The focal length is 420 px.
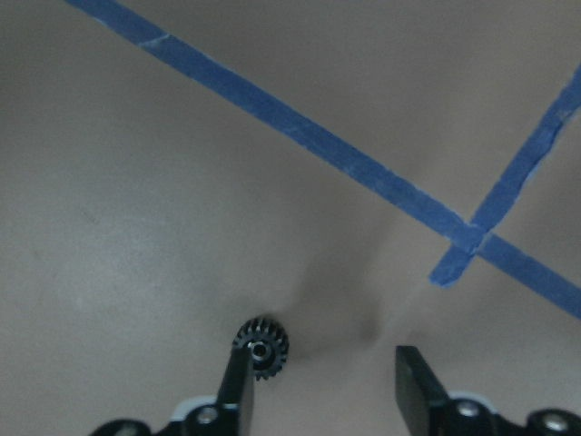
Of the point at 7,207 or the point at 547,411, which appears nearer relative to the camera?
the point at 547,411

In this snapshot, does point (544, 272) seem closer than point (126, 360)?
Yes

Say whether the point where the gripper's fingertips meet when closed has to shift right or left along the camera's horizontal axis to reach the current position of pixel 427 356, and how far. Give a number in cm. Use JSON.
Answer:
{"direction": "right", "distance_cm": 4.1}

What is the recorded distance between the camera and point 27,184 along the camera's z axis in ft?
0.57

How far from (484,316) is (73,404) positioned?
178mm

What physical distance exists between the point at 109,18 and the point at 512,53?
5.87 inches

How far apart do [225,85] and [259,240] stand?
0.198 feet

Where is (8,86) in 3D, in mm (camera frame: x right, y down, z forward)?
(-114, -53, 168)

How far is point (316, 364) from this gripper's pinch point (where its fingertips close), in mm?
12

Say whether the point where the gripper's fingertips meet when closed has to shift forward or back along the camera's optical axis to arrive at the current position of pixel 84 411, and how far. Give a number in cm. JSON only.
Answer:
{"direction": "forward", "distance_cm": 2.5}

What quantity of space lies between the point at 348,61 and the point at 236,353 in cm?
11.3

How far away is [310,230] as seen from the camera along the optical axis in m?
0.16

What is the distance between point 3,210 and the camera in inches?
6.92

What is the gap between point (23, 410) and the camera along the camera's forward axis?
0.617ft

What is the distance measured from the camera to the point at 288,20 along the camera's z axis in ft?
0.51

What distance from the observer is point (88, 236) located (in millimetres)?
174

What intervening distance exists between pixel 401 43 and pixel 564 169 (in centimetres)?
7.4

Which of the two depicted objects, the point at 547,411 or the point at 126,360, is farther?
the point at 126,360

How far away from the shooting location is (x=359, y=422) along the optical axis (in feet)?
0.57

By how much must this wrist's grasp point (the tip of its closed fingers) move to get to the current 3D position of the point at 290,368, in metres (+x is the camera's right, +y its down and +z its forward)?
(-0.012, 0.004, 0.013)

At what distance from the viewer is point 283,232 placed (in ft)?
0.54

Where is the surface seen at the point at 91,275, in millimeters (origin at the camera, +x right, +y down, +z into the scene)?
(-84, 24, 176)

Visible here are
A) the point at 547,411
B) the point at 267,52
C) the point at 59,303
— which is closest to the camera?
the point at 547,411

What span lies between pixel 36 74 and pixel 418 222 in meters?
0.16

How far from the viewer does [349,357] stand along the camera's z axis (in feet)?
0.56

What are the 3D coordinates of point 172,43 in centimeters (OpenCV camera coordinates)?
(-4.5, -6.6, 16.0)

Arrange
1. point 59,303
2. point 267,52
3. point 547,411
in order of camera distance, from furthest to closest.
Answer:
point 59,303
point 267,52
point 547,411
